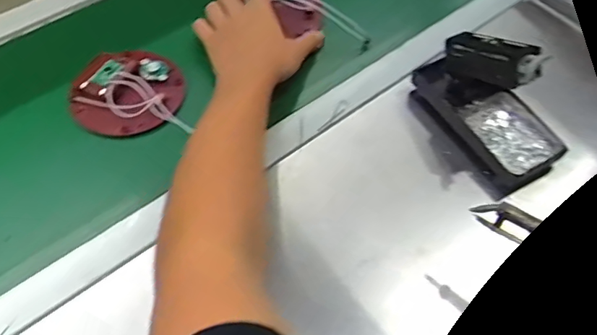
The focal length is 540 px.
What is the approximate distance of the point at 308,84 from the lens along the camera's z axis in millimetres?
658

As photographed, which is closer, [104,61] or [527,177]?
[527,177]

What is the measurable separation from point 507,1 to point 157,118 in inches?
18.12

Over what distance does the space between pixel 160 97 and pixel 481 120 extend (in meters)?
0.341

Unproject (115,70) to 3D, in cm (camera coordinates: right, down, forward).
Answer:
(-20.2, -10.7, 59.1)

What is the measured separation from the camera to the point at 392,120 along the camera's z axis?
58.5 centimetres

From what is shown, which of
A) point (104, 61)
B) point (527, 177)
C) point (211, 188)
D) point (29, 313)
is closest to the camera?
point (211, 188)

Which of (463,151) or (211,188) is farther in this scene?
(463,151)

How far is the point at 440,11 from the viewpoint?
94.7cm

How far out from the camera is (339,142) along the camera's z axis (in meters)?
0.563

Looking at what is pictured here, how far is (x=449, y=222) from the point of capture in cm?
62.8

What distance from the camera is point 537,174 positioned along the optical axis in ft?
1.777

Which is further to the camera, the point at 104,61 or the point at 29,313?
the point at 104,61

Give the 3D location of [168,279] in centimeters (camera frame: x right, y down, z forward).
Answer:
(-8.2, 7.1, 33.9)

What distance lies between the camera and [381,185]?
0.597 meters

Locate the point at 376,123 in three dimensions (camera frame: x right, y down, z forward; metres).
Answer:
(0.084, -0.048, 0.576)

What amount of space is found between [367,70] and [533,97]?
6.92 inches

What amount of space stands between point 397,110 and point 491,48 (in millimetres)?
119

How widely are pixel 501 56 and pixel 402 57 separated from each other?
0.127 meters

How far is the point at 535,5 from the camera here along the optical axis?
688mm

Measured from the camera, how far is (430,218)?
62.6 centimetres

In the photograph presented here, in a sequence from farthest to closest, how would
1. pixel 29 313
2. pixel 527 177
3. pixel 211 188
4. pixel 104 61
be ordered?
pixel 104 61 > pixel 527 177 > pixel 29 313 > pixel 211 188

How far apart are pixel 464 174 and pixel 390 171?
7.7 cm
